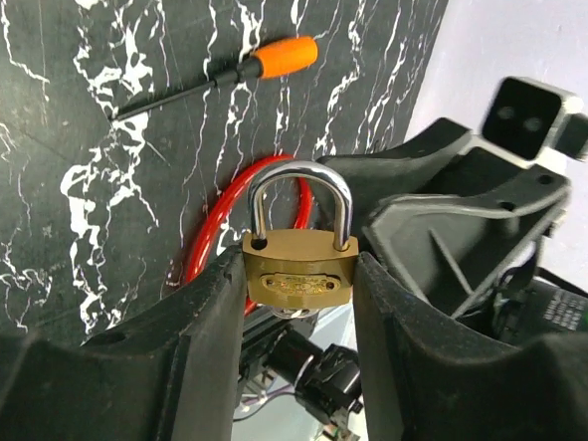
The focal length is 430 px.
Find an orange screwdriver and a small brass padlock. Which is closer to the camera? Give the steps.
Orange screwdriver: at (288, 55), depth ~ 34.8 cm
Small brass padlock: at (299, 261), depth ~ 13.0 cm
Comparison: 13.0 < 34.8
Answer: small brass padlock
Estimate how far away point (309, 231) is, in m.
0.14
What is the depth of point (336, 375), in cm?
52.0
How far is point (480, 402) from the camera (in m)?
0.04
